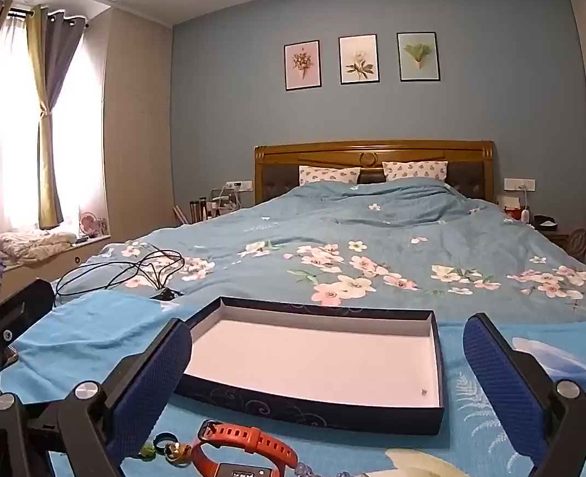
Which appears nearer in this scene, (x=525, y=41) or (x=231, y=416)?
(x=231, y=416)

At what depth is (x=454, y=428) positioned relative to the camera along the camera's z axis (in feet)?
0.747

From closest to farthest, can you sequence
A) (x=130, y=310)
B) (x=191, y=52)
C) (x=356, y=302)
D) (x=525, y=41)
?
1. (x=130, y=310)
2. (x=356, y=302)
3. (x=525, y=41)
4. (x=191, y=52)

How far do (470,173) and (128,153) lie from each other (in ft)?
8.683

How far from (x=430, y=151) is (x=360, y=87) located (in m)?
0.714

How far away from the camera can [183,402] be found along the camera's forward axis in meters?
0.293

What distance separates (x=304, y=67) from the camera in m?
2.398

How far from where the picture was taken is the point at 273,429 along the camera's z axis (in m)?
0.258

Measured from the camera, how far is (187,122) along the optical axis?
9.467 ft

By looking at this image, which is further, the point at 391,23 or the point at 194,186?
the point at 194,186

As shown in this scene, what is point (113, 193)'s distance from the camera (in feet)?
7.906

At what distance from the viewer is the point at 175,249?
1.255m

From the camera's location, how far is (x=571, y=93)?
1678 millimetres

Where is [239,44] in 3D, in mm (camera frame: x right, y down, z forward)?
(-501, -1666, 2544)

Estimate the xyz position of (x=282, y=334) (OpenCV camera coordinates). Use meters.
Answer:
(-0.016, 0.125, 0.427)

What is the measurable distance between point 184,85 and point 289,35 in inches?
43.18

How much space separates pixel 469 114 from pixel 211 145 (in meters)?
2.137

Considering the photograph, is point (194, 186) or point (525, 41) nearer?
point (525, 41)

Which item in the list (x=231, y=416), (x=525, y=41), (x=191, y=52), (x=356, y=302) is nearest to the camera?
(x=231, y=416)

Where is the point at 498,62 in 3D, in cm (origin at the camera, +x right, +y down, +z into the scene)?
(147.3, -128.9, 185.7)

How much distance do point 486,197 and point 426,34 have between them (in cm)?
129.4

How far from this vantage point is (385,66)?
218.2cm

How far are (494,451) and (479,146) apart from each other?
2.306 m
